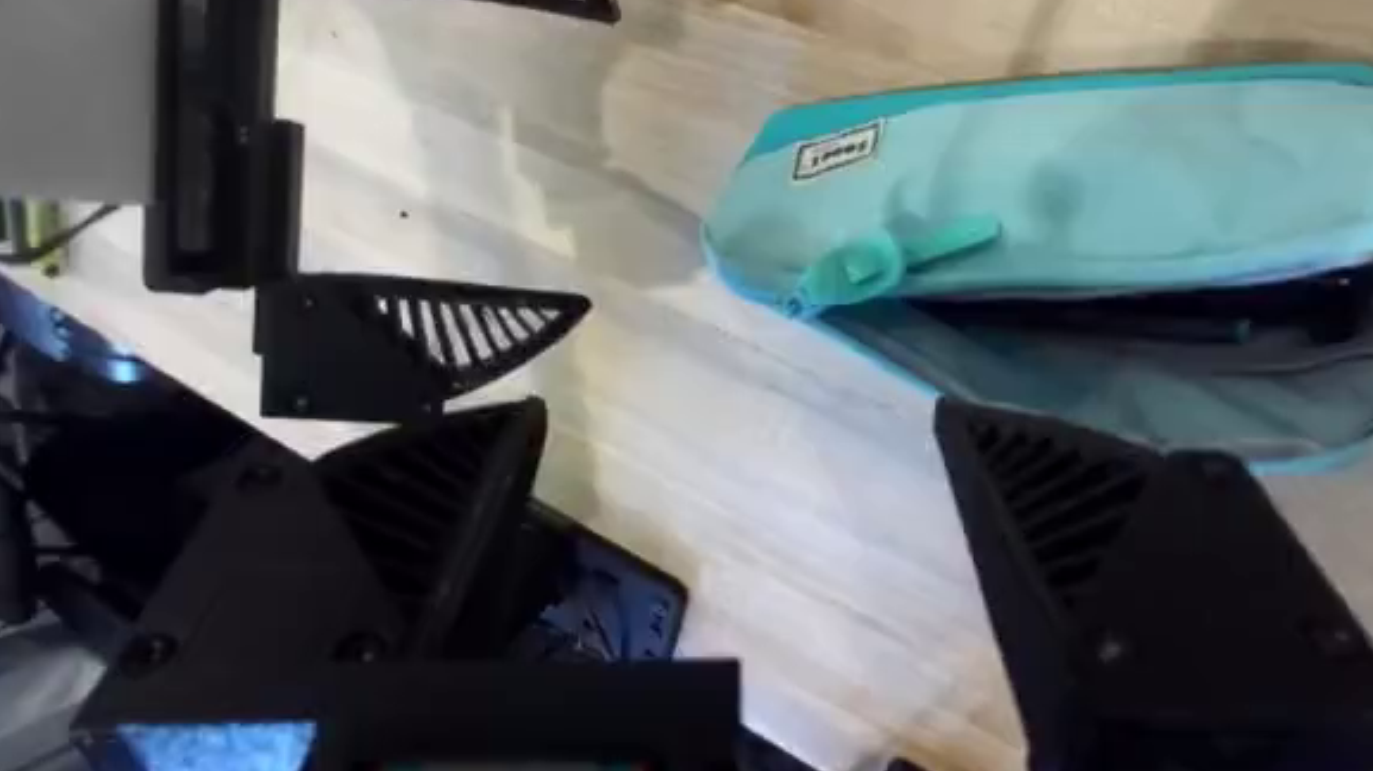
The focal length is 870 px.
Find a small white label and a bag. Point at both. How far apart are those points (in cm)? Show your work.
Small white label: pixel (845, 148), depth ≈ 29.9 cm
Bag: pixel (1126, 248), depth ≈ 23.6 cm
Offset in the image plane ≈ 7.9 cm
Depth offset = 29.9 - 23.6 = 6.3 cm
Distance = √(offset in the image plane² + depth offset²) = √(7.9² + 6.3²) = 10.1 cm
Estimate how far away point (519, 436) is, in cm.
16.3
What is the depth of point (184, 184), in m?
0.232
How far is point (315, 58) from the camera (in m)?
0.456
